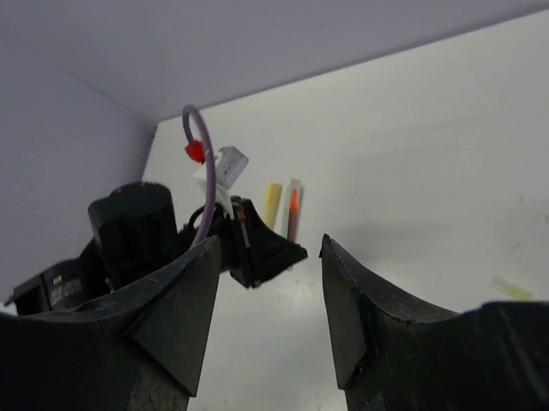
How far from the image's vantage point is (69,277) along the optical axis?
0.298 m

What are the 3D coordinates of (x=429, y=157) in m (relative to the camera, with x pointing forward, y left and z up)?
(0.505, -0.222, 0.070)

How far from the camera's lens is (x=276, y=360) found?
517mm

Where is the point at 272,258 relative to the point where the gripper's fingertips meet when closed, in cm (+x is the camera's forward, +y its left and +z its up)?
(25.3, 0.6, -4.7)

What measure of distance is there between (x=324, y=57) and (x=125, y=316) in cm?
66.6

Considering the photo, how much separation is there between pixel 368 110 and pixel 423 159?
0.143 m

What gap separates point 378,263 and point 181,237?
0.290 meters

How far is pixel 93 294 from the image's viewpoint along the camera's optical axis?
0.292 m

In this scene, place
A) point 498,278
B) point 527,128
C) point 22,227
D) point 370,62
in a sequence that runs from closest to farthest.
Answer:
point 498,278
point 527,128
point 370,62
point 22,227

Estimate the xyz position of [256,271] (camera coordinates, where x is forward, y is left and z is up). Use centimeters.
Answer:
(37.2, 2.8, -7.5)

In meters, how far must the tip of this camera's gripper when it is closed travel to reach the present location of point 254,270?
0.230

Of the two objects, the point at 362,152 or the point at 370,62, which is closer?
the point at 362,152

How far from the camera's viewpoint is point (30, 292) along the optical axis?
0.292 meters

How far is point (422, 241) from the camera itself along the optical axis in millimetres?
468

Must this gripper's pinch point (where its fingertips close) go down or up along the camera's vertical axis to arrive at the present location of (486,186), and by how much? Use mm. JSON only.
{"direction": "up", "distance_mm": 42}

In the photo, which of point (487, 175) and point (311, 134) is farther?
point (311, 134)

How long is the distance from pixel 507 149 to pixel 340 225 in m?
0.255

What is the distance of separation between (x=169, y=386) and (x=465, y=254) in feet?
1.445

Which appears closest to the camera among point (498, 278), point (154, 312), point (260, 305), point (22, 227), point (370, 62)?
point (154, 312)

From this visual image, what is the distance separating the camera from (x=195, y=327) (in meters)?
0.108

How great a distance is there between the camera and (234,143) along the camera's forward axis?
746 millimetres

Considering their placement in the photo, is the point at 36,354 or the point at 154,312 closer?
the point at 36,354

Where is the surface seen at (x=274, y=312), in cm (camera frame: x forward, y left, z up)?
(54.8, 1.1, -17.7)

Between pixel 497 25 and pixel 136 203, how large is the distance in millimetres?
591

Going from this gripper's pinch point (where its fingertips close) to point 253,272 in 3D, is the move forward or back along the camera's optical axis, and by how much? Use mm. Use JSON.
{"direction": "forward", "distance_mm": 224}

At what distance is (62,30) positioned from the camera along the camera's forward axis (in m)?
0.674

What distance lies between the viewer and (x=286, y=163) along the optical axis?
645mm
